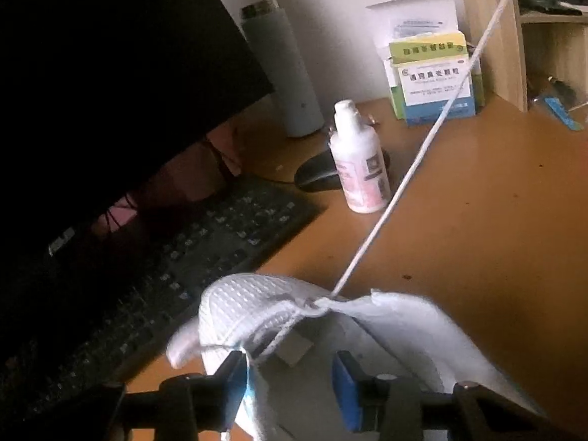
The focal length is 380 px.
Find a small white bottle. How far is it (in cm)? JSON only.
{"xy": [357, 153], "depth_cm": 31.1}
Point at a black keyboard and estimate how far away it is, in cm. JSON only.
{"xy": [234, 230], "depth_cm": 37.0}
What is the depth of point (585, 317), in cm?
20.0
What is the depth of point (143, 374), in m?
0.303
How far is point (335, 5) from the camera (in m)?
0.461
